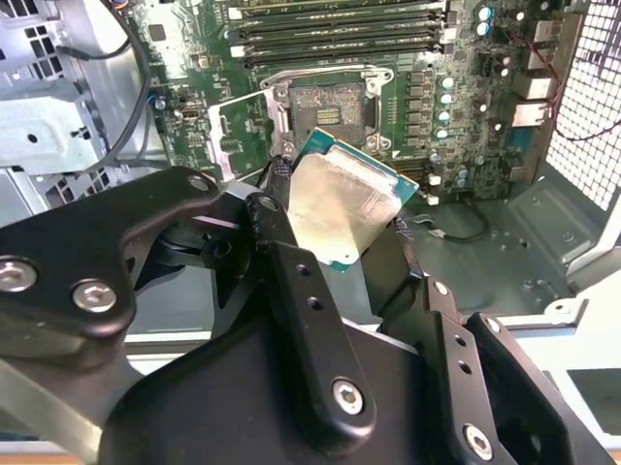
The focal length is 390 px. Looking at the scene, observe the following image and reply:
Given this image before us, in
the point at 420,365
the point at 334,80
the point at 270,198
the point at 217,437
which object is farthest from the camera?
the point at 334,80

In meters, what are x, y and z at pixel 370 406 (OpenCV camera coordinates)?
(0.010, 0.029, 0.062)

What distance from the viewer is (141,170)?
14.23 inches

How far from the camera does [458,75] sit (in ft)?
0.958

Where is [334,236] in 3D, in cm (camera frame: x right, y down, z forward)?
(1.0, 0.2, 15.3)

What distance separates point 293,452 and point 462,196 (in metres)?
0.336

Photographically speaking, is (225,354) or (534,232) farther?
(534,232)

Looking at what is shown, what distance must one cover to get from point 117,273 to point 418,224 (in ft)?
1.006

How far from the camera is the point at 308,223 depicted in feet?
0.490

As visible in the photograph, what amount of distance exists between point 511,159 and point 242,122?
0.745ft

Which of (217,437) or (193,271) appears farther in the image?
(193,271)

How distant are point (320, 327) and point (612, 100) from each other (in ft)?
0.809

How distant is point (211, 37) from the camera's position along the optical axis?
280 mm

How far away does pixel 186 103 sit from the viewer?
30.8 cm

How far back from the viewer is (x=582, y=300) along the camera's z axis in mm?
226

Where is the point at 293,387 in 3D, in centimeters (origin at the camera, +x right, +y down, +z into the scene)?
(-0.3, 2.6, 6.4)

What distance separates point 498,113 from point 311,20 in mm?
164

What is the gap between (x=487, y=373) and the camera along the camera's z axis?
10.4cm

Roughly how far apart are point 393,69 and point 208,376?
0.284 meters

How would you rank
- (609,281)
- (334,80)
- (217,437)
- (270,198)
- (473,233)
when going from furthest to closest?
(473,233) → (334,80) → (609,281) → (270,198) → (217,437)

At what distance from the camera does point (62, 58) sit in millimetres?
297

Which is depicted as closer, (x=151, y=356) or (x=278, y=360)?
(x=278, y=360)

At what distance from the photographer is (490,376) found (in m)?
0.103
